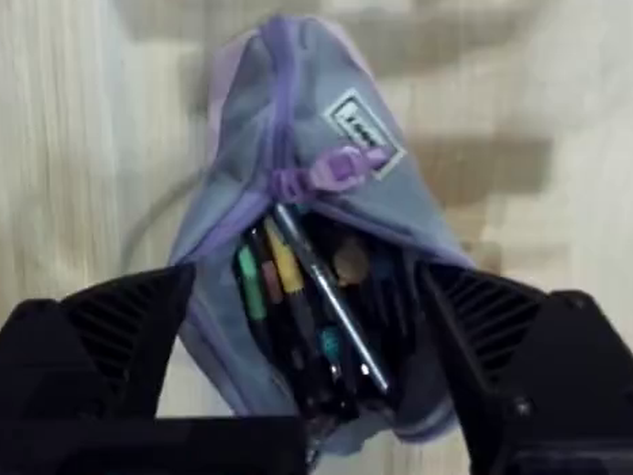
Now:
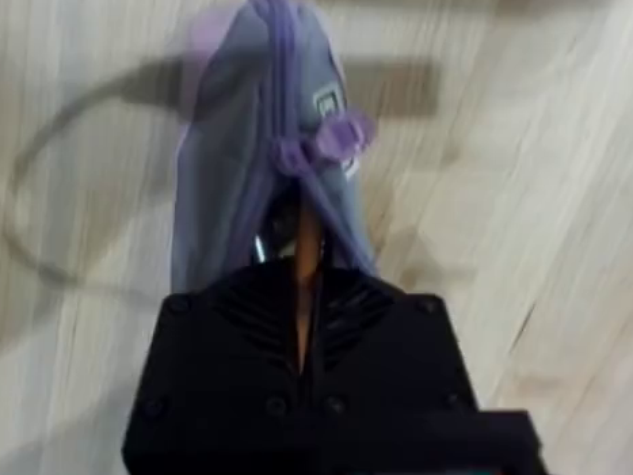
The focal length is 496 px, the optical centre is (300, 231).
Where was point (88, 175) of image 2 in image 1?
[154, 241]
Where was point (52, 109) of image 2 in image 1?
[113, 190]
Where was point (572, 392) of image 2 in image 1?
out of view
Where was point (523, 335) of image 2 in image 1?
out of view
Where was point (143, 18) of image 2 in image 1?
[168, 90]
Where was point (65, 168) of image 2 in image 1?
[134, 240]
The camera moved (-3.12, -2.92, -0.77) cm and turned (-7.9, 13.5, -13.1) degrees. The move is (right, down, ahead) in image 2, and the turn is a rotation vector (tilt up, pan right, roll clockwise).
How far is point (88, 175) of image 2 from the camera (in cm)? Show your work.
Match in image 1: (154, 241)
Lens distortion: small
With the camera's turn undone = (154, 241) rotated by (7.9, -13.5, 13.1) degrees = (23, 118)
Parallax in x = 23 - 88 = -65 px
Pixels from centre = 23 - 300 = -277 px
Depth = (focal length * move right - pixels from centre * move ahead) / parallax = (496 * (-3.12) - (-277) * (-0.77)) / (-65) = (-1547.52 - 213.29) / (-65) = -1760.81 / (-65) = 27.1 cm
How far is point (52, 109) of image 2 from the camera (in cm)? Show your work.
Match in image 1: (113, 190)
Lens distortion: small
With the camera's turn undone = (113, 190) rotated by (7.9, -13.5, 13.1) degrees = (-18, 47)
Parallax in x = -18 - 52 = -70 px
Pixels from centre = -18 - 300 = -318 px
Depth = (focal length * move right - pixels from centre * move ahead) / parallax = (496 * (-3.12) - (-318) * (-0.77)) / (-70) = (-1547.52 - 244.86) / (-70) = -1792.38 / (-70) = 25.6 cm
